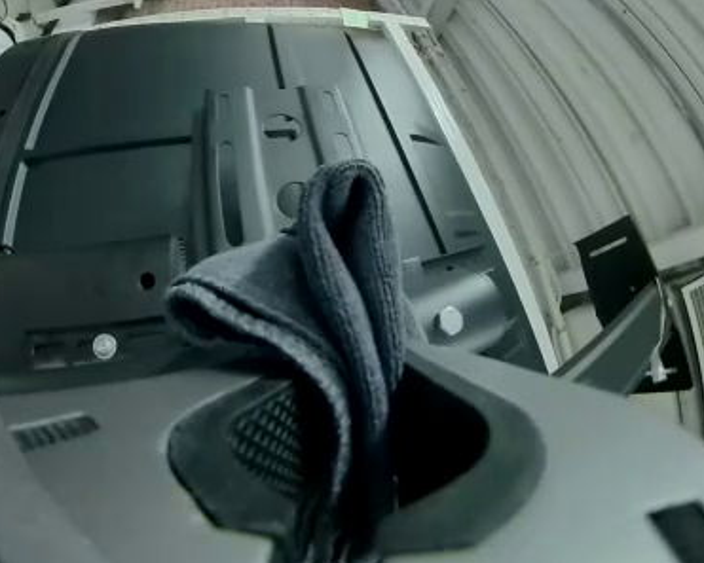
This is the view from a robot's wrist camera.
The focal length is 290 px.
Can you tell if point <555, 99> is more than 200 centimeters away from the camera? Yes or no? No
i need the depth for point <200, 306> Around 8.2 centimeters.
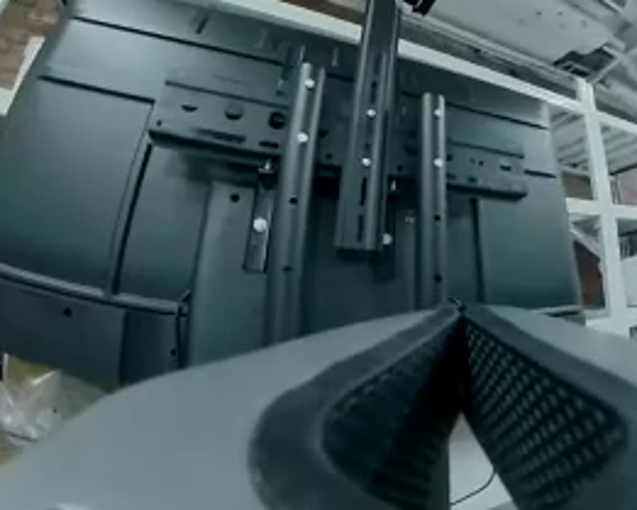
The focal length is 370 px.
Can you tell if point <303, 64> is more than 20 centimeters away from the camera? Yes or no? Yes
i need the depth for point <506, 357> Around 9.0 centimeters.
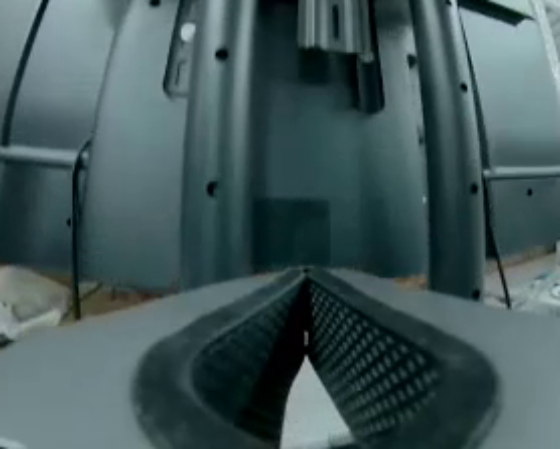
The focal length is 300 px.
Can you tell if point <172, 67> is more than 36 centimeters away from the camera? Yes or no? No
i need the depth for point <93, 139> Around 26.2 centimeters.
